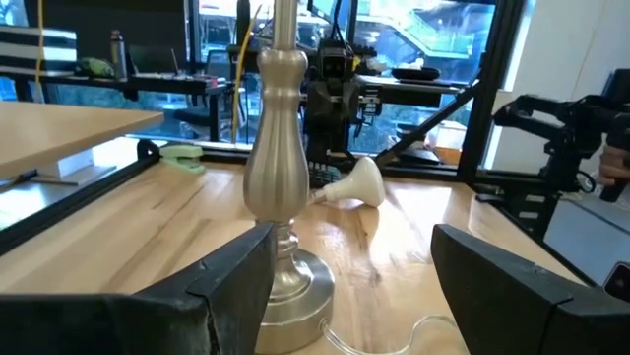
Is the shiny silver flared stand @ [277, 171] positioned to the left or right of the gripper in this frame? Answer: left
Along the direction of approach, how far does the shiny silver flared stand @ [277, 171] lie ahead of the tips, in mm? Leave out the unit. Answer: 157
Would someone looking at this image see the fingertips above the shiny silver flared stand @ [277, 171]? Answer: no
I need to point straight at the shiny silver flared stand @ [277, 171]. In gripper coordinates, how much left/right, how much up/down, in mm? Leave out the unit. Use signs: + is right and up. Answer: [-45, -29]
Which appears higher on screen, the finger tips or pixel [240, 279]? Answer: the finger tips
